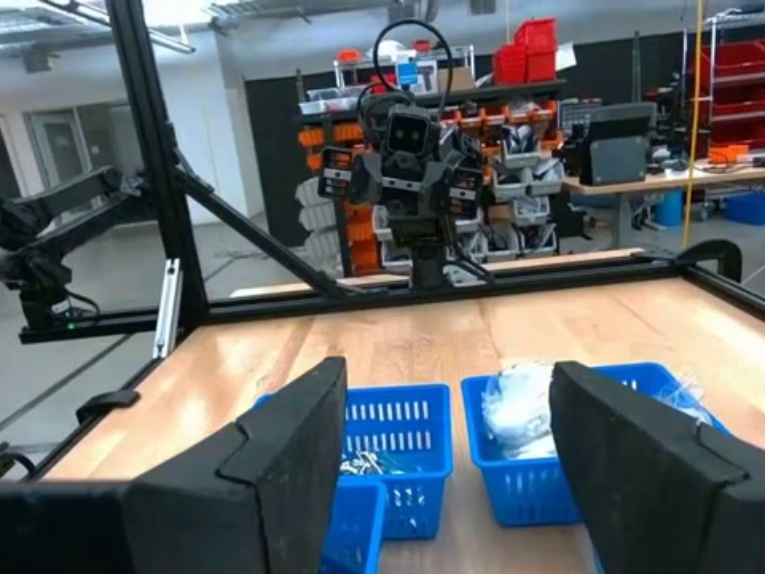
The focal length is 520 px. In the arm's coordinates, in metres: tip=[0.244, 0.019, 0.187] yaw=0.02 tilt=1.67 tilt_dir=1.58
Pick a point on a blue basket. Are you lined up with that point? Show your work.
Blue basket: at (525, 483)
Going straight down, the gripper lands: below the picture
Offset right in the picture: about 0.049 m
Offset up in the picture: about 0.164 m
Picture right, in the arm's axes = (cos(yaw), sin(yaw)) = (cos(0.02), sin(0.02)) = (1.000, 0.020)
Picture up, in the arm's axes = (-sin(yaw), cos(yaw)) = (-0.020, 1.000)
Move = offset right * picture right + offset up * picture up = 0.049 * (1.000, 0.020) + 0.164 * (-0.020, 1.000) = (0.046, 0.165) m
Goal = tip + move = (0.244, 0.019) + (0.046, 0.165) = (0.290, 0.184) m
Distance to move = sqrt(0.046^2 + 0.165^2) = 0.171 m
Lined up (within 0.02 m)? 0.171 >= 0.02, so no
